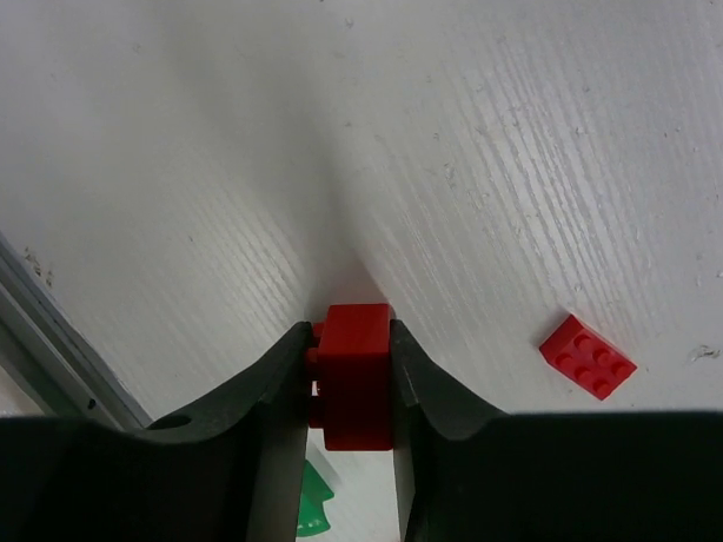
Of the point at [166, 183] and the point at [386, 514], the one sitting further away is the point at [386, 514].
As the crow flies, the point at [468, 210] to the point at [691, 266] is 2.8 in.
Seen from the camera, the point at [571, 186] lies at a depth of 5.2 in.
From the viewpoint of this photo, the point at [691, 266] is 5.5 in away.
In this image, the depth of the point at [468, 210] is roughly 5.4 in.
